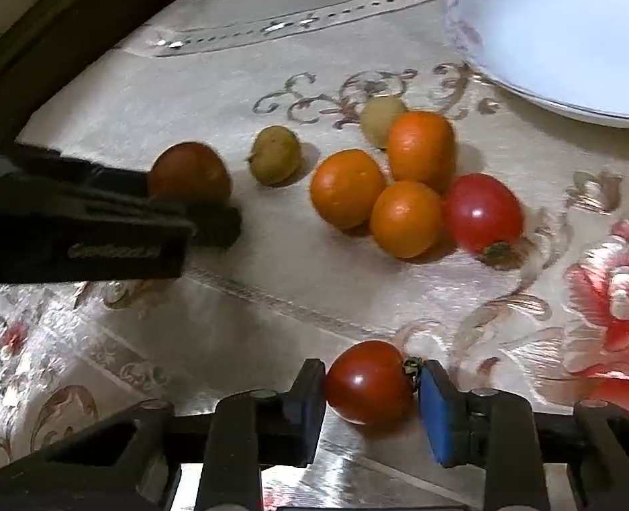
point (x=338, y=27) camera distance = 30.4 cm
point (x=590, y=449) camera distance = 6.9 cm
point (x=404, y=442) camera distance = 15.7 cm
